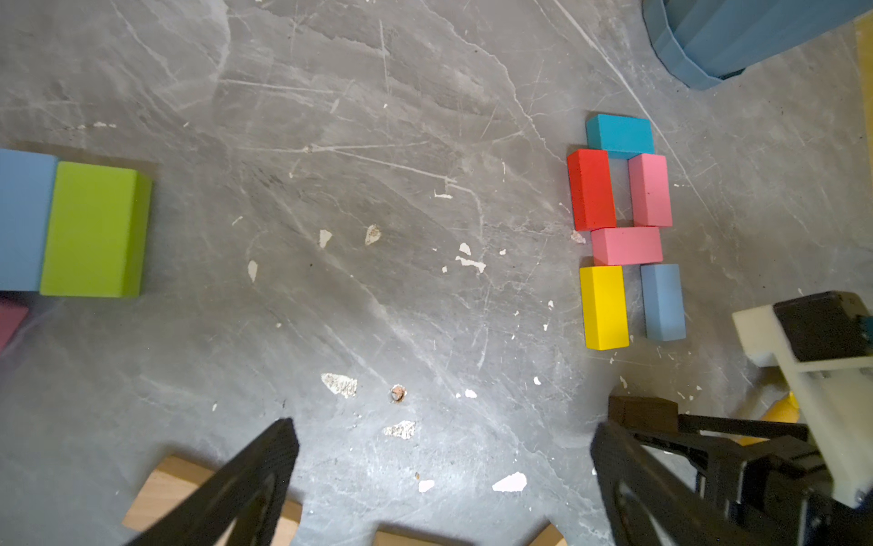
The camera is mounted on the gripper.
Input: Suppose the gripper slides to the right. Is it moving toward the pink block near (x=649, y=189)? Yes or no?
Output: Yes
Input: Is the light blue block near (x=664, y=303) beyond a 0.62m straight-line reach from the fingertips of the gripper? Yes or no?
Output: No
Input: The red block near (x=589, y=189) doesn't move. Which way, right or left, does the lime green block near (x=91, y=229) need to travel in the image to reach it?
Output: Right
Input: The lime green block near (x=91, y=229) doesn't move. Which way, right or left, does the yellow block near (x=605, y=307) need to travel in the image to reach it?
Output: Left
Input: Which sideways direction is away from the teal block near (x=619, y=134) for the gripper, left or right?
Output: Left
